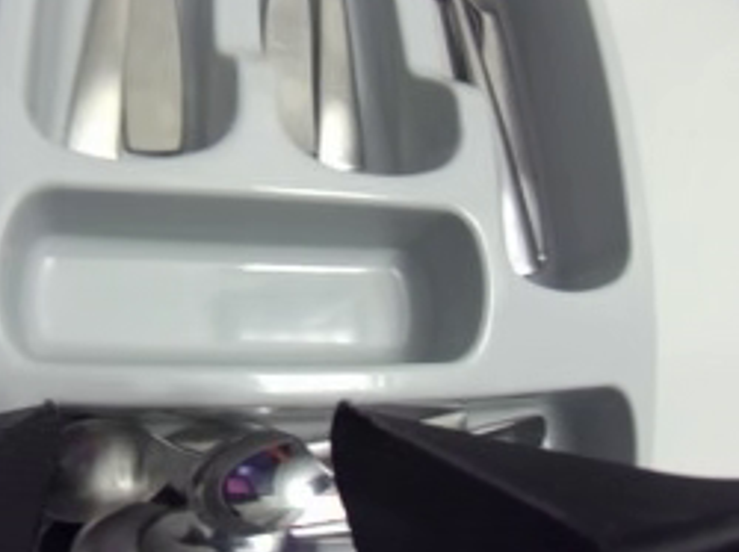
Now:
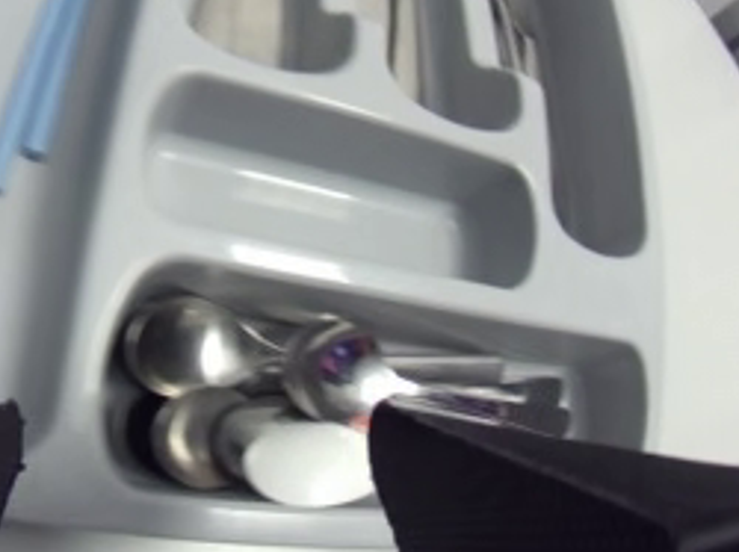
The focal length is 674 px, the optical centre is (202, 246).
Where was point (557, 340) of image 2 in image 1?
[523, 395]
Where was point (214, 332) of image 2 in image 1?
[113, 454]
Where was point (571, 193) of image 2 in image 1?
[545, 196]
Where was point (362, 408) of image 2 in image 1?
[288, 515]
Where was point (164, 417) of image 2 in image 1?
[78, 543]
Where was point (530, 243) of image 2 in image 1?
[479, 305]
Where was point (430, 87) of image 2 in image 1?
[365, 107]
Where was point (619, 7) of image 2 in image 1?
out of view
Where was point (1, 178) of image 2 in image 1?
out of view
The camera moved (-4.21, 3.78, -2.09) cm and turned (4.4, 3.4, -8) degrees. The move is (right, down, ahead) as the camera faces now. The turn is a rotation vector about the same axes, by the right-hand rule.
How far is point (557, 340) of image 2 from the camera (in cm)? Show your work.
Same point in image 1: (523, 395)
Lens distortion: too large to triangulate
Depth by eye ≈ 20.0 cm
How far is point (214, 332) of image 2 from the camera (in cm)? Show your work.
Same point in image 1: (113, 454)
Lens distortion: too large to triangulate
Depth by eye ≈ 17.4 cm
